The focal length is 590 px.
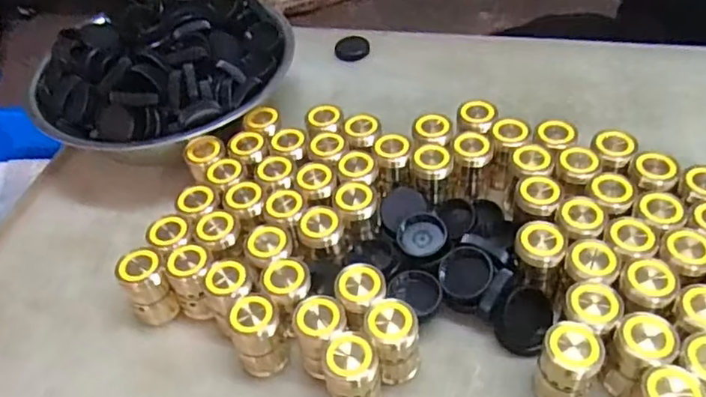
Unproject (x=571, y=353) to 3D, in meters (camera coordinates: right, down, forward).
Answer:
(0.148, 0.105, 0.401)

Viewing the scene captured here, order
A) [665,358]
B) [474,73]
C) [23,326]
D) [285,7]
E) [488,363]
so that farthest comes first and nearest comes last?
[285,7]
[474,73]
[23,326]
[488,363]
[665,358]

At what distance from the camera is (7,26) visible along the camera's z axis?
240.1 centimetres

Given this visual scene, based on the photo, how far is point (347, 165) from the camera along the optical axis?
1.761ft

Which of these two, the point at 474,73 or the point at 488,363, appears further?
the point at 474,73

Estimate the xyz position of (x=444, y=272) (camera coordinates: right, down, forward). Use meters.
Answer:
(0.074, 0.060, 0.482)

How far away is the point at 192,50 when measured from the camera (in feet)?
1.997

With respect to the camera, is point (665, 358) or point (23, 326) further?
point (23, 326)

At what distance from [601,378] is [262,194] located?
0.310m

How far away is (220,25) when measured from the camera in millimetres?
651

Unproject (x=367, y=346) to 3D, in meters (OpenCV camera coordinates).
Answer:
(0.010, 0.103, 0.410)

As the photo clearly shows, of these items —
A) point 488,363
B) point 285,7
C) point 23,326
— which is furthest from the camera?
point 285,7

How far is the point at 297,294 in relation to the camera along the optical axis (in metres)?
0.459

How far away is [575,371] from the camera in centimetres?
39.9

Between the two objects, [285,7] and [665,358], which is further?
[285,7]

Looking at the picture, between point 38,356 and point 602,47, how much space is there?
2.217 ft

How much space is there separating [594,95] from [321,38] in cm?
34.8

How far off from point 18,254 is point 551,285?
493 mm

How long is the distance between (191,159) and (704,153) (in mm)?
499

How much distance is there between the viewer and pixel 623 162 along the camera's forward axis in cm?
51.6

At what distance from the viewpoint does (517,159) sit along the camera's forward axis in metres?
0.525

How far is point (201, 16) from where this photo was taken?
0.654 meters

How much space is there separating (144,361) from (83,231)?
0.563 ft
